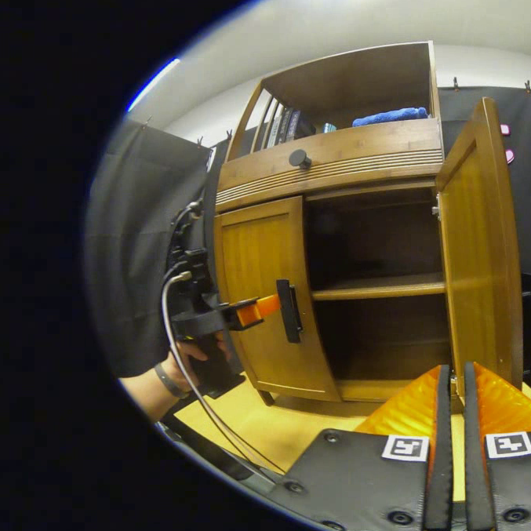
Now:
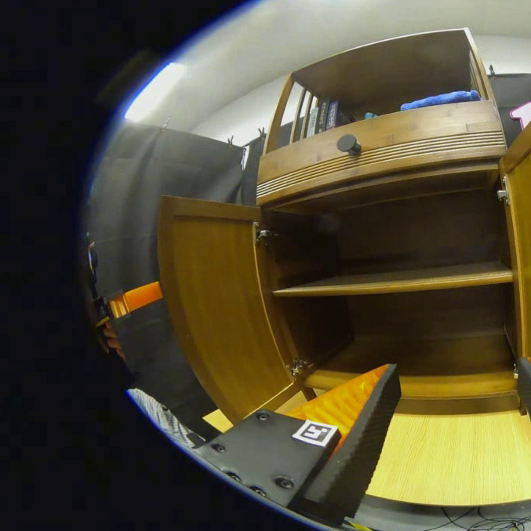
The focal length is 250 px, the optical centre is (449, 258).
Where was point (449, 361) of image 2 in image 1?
[393, 367]
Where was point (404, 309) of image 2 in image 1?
[352, 316]
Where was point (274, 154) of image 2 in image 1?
[235, 162]
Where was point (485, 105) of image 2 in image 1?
[429, 123]
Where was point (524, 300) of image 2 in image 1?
[452, 311]
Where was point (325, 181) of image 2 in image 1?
[278, 193]
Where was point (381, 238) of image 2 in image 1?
[331, 247]
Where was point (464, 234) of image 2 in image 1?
[410, 245]
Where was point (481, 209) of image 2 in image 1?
[427, 221]
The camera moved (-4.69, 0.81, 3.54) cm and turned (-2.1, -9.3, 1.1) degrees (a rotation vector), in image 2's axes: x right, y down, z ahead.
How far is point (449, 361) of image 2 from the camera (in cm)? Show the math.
Same point in image 1: (393, 367)
Lens distortion: too large to triangulate
Estimated depth ~ 67.6 cm
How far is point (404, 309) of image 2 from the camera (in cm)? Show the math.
Same point in image 1: (352, 316)
Lens distortion: too large to triangulate
Estimated depth ~ 87.0 cm
